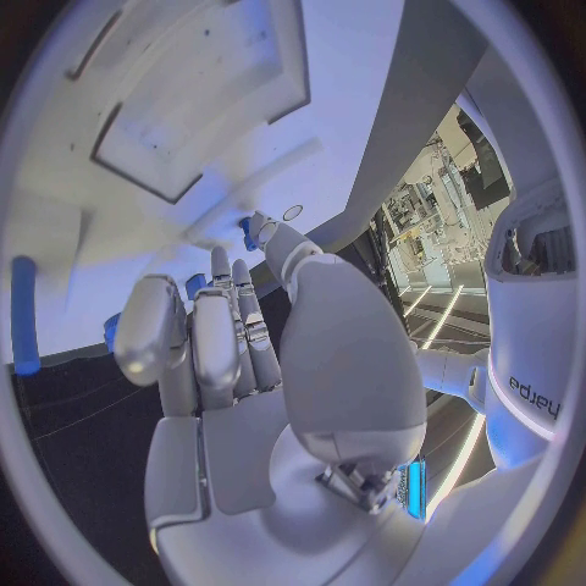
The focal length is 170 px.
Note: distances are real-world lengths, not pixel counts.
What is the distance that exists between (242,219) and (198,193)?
48 mm

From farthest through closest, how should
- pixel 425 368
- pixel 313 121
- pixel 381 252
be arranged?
1. pixel 381 252
2. pixel 425 368
3. pixel 313 121

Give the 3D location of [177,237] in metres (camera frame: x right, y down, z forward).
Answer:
(-0.079, -0.032, 0.101)

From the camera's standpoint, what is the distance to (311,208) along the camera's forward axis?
0.587ft

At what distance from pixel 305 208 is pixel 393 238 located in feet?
11.121

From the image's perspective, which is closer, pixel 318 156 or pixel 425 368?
pixel 318 156

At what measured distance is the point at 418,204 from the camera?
8.263ft

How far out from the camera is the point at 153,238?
0.280 feet

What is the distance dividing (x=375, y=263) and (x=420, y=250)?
130.11 inches

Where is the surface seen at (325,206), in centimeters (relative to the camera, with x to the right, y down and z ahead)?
(4.8, -8.7, 19.6)

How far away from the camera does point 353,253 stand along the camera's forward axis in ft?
2.235

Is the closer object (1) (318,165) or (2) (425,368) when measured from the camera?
(1) (318,165)

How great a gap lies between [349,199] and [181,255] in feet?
0.728

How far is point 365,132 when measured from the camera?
99 millimetres

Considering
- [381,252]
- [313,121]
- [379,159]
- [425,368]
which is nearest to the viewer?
[313,121]

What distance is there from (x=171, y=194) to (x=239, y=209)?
6.5 cm

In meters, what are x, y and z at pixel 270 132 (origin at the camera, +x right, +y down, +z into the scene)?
(-0.009, -0.066, 0.069)

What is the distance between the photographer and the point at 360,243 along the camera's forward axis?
0.680 m

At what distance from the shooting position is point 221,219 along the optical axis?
0.370 feet

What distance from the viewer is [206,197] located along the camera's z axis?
0.086 meters

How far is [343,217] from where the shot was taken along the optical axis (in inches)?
11.28

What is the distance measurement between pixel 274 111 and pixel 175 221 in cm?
8.1
